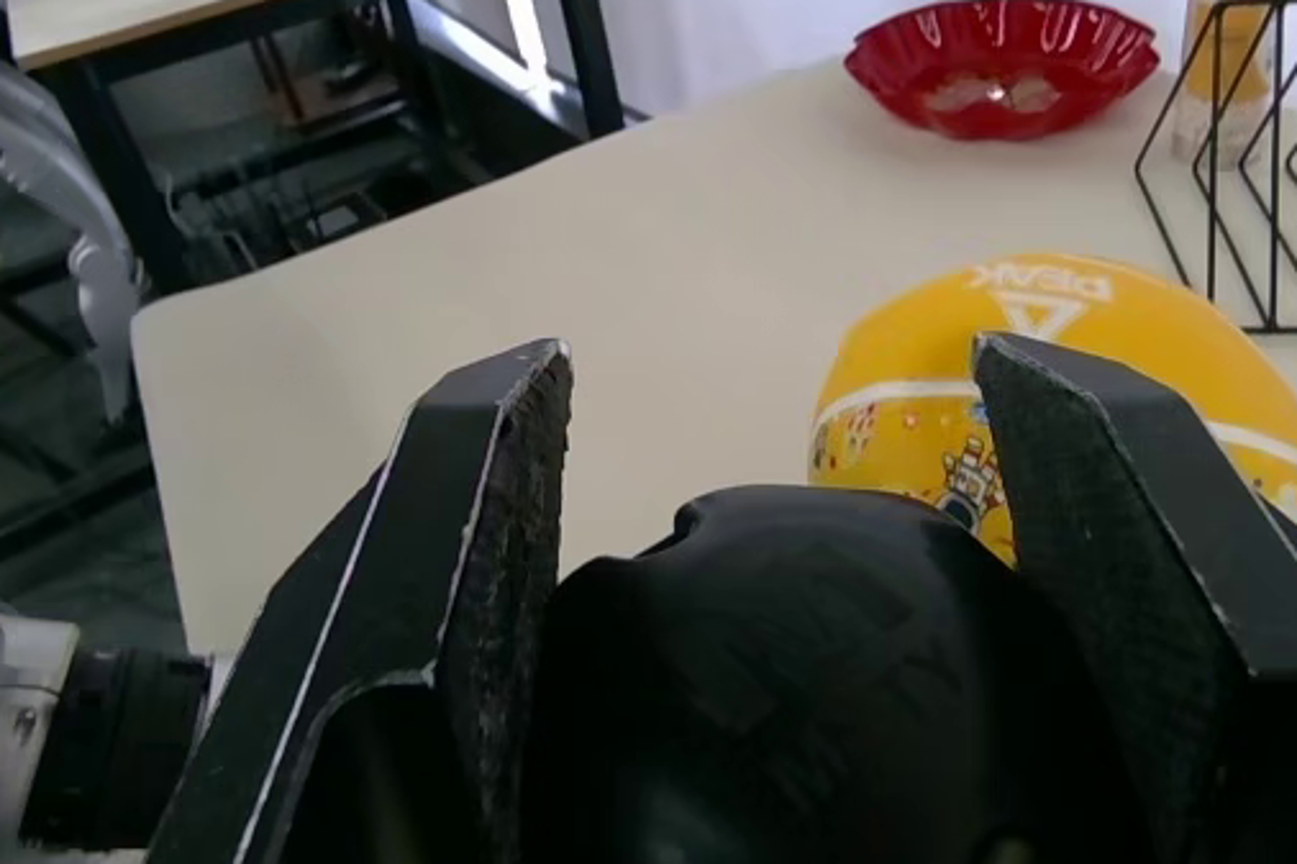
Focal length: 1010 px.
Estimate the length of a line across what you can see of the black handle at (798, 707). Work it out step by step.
Physical span ≈ 4.1 cm
Edge pixels: (534, 707), (1095, 707)
Span in pixels = 1095 − 534 = 561 px
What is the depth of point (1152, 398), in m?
0.074
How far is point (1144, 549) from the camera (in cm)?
6.5
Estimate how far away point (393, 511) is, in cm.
6.6
